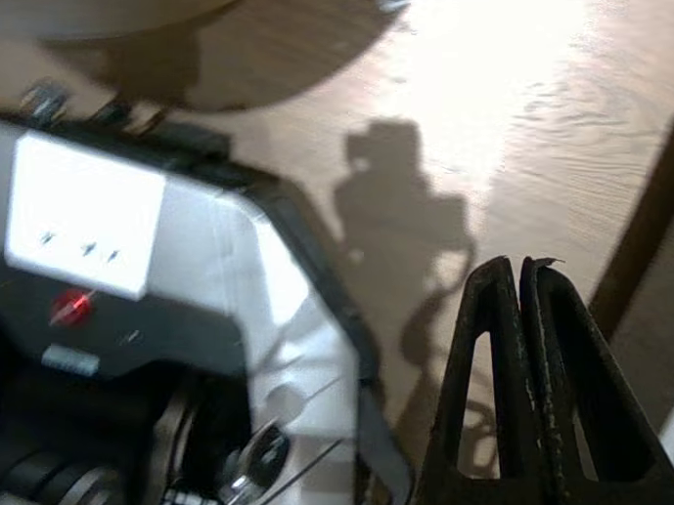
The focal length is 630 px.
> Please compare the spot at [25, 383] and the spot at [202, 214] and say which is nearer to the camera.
Going with the spot at [202, 214].
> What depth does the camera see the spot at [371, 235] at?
I'd say 31.2 in.
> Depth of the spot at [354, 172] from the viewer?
Estimated at 30.7 in.
